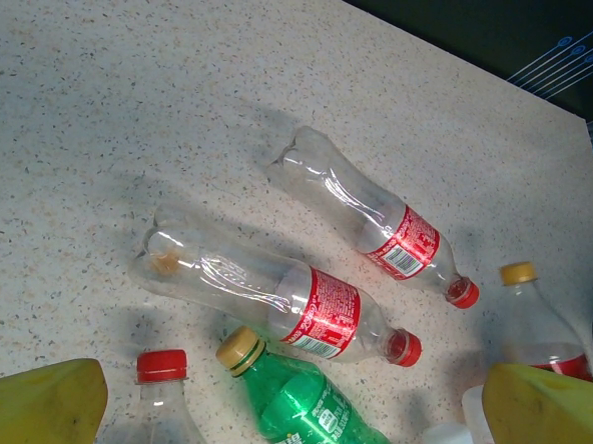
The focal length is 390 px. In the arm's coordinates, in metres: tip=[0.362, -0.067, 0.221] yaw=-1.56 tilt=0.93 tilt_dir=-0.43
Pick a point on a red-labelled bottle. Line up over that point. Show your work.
Red-labelled bottle: pixel (540, 339)
Going straight down, the gripper lands at: (154, 378)
Offset right in the image: about 0.367 m
Offset up in the image: about 0.038 m
Image right, in the arm's axes = (cos(yaw), sin(yaw)) = (cos(-1.56), sin(-1.56)) = (0.011, -1.000)
Image up, in the arm's axes = (-sin(yaw), cos(yaw)) = (1.000, 0.011)
Move = offset right * image right + offset up * image up = 0.367 * (0.011, -1.000) + 0.038 * (1.000, 0.011) = (0.042, -0.367) m
New position = tip + move = (0.362, -0.067) + (0.042, -0.367) = (0.404, -0.434) m
Length of the move = sqrt(0.042^2 + (-0.367)^2) = 0.369 m
Lined up to begin with (within 0.02 m)? 0.369 >= 0.02, so no
